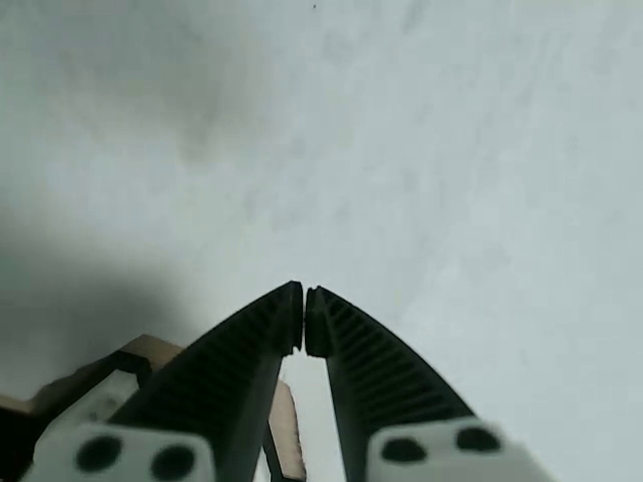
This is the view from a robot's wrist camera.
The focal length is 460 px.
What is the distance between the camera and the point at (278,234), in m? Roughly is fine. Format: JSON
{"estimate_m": 0.19}
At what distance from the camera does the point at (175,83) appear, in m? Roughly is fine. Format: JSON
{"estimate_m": 0.17}
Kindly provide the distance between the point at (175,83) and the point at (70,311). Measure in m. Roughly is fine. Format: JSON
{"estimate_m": 0.11}
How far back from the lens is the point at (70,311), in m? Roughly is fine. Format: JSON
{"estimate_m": 0.20}
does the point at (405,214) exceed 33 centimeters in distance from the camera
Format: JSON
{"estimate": false}
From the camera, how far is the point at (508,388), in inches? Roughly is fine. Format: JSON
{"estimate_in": 9}
